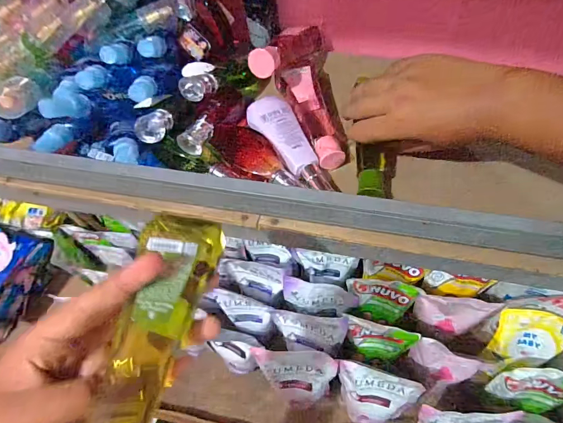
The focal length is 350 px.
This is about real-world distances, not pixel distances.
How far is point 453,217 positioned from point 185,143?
0.936 feet

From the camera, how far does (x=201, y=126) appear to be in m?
0.405

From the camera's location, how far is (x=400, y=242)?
0.353 metres

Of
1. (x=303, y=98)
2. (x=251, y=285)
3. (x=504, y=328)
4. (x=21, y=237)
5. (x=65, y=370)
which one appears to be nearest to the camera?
(x=65, y=370)

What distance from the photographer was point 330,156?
403 millimetres

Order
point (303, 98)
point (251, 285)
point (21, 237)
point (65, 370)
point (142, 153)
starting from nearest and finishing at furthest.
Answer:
point (65, 370) < point (142, 153) < point (303, 98) < point (251, 285) < point (21, 237)

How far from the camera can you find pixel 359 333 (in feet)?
1.951

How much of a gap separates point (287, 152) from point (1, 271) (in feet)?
2.197

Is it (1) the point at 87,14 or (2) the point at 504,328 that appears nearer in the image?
(1) the point at 87,14

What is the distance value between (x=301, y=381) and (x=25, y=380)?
0.445 meters

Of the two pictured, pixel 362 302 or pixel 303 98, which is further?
pixel 362 302

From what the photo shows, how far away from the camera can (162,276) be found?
0.237m

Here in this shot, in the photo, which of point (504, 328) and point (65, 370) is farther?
point (504, 328)

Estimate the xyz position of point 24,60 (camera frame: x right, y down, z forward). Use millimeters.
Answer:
(-317, -188, 479)

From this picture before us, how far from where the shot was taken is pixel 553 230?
260 mm

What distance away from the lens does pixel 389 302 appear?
2.038 ft

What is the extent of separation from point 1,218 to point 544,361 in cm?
109.1

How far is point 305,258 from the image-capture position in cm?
68.6

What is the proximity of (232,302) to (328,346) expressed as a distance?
18.8cm

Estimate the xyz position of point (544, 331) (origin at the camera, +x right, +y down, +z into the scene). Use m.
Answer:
(0.434, 0.198, 0.539)

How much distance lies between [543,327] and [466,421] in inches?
8.14

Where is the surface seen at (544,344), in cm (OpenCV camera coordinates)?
(43.5, 22.0, 54.1)

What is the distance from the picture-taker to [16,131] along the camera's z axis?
1.359 feet
